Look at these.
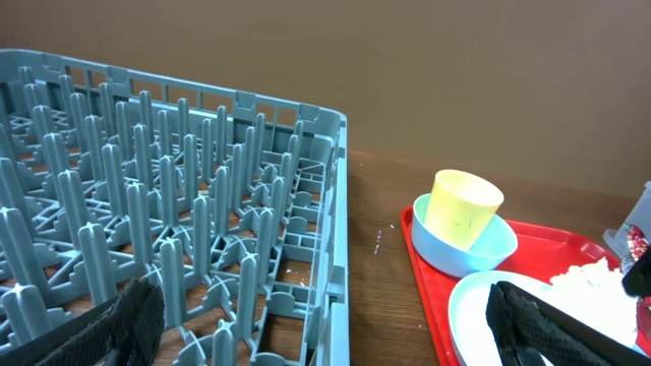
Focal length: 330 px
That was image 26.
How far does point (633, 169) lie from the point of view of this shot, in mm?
638 millimetres.
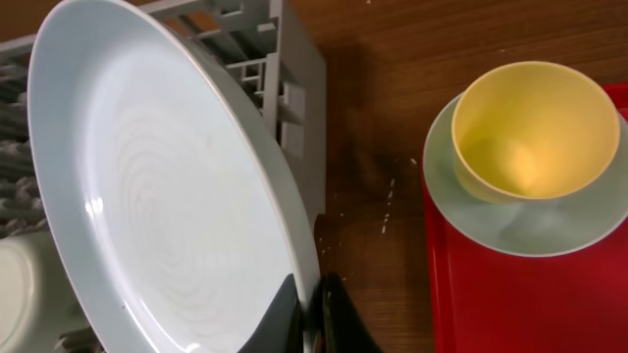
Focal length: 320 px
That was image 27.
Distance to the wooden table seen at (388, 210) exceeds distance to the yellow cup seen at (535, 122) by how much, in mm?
62 millimetres.
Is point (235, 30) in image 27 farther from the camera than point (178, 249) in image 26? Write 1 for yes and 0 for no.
1
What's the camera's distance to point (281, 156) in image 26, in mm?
503 millimetres.
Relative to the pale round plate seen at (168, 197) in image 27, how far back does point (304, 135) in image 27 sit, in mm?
107 millimetres.
